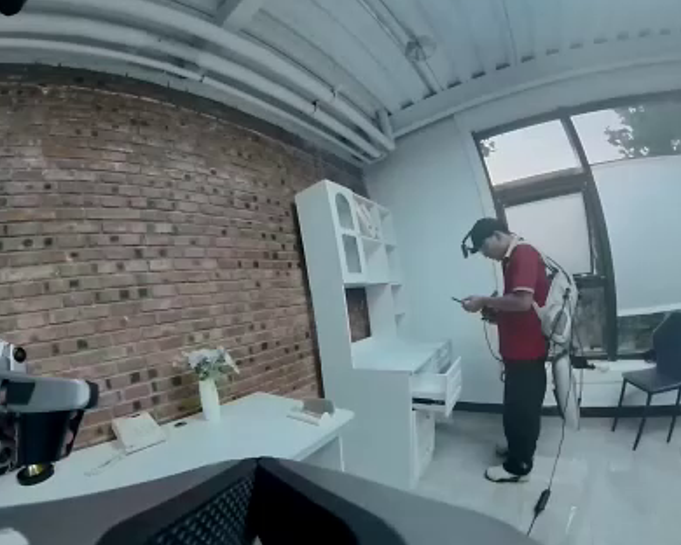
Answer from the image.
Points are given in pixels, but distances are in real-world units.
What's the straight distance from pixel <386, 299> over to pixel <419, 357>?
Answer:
0.658 m
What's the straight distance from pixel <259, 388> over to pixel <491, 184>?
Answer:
2.662 m
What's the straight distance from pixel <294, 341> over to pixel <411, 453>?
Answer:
0.965 m
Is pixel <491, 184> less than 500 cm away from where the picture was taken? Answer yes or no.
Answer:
Yes
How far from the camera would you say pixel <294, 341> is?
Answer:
1.590 m
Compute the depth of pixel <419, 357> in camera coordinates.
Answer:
1.596 m
